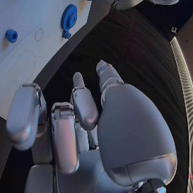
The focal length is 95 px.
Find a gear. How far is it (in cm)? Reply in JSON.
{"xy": [69, 16], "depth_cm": 19.9}
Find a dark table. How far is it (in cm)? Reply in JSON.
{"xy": [107, 44], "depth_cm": 100.5}
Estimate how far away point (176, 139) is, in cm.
85.3
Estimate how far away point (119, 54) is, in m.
1.007
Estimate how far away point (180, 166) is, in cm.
72.2
